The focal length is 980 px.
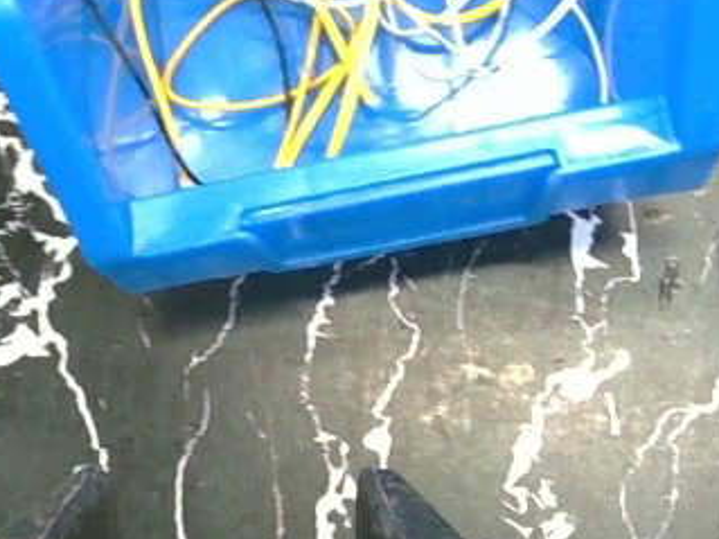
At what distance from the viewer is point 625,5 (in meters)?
0.254

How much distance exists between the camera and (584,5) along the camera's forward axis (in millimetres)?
290

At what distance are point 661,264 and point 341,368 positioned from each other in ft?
0.304

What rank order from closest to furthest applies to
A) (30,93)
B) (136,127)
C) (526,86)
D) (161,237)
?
(30,93), (161,237), (136,127), (526,86)

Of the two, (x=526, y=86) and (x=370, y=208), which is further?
(x=526, y=86)

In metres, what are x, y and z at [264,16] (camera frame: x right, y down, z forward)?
(-0.029, -0.075, 0.302)

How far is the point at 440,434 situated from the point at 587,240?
68mm

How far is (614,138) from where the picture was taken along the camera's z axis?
0.755ft

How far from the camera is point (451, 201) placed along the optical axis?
0.239 meters

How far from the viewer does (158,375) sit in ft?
0.926

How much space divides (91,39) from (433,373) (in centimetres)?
12.6

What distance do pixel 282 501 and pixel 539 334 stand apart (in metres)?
0.085

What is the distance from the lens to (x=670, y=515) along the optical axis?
10.21 inches

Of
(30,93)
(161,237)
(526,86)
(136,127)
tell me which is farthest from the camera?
(526,86)

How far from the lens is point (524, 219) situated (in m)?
0.252

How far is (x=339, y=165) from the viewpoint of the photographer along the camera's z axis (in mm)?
235

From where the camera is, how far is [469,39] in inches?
11.45

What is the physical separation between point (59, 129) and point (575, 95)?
14.8 centimetres

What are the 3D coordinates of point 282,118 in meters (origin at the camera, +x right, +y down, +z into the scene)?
(-0.023, -0.044, 0.293)

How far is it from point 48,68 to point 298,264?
3.36 inches

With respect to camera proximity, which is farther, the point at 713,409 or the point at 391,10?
the point at 391,10

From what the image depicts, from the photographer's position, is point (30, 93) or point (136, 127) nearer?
point (30, 93)

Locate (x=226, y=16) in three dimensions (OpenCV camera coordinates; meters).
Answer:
(-0.041, -0.076, 0.303)
